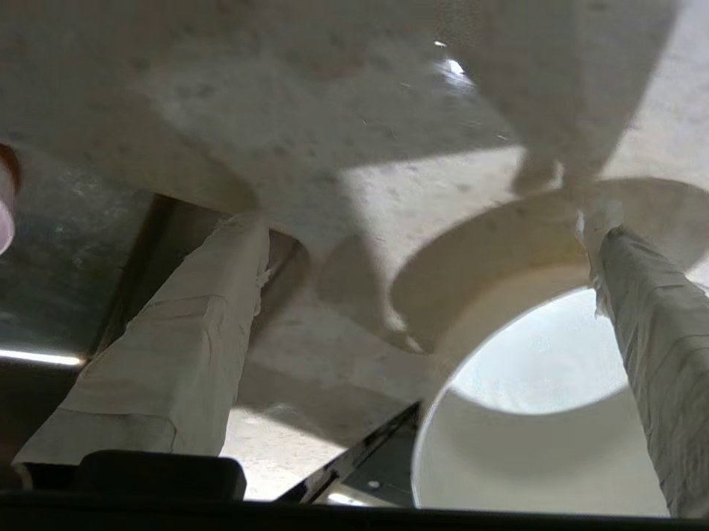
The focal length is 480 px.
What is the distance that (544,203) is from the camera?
0.147 meters

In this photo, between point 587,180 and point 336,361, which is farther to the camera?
point 336,361

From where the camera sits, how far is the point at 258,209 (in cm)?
14.0

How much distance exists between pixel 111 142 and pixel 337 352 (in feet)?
0.384

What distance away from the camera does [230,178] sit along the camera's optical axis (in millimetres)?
131

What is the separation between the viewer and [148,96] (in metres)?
0.113

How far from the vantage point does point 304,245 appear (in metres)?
0.153

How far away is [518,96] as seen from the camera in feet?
0.389

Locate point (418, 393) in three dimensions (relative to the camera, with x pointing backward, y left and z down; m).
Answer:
(-0.231, -0.031, 0.063)

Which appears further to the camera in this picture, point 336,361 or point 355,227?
point 336,361

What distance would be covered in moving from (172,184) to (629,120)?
126 millimetres

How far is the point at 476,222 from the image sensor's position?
0.151 meters

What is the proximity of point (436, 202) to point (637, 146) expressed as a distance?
0.060 metres

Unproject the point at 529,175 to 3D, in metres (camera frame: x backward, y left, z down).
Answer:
(-0.138, -0.052, -0.027)

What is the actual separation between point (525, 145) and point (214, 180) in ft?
0.282

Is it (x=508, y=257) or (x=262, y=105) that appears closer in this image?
(x=262, y=105)

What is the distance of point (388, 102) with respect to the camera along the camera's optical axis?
0.117m
